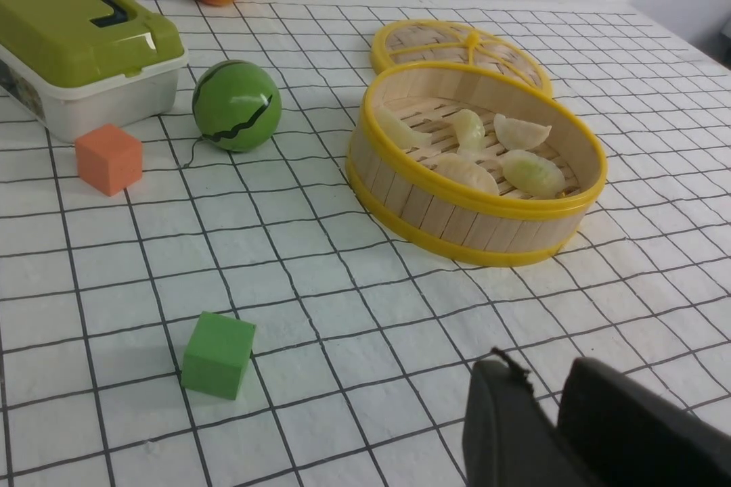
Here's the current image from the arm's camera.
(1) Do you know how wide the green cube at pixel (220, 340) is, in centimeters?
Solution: Approx. 3.6 cm.
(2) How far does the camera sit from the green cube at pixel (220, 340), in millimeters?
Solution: Approx. 361 mm.
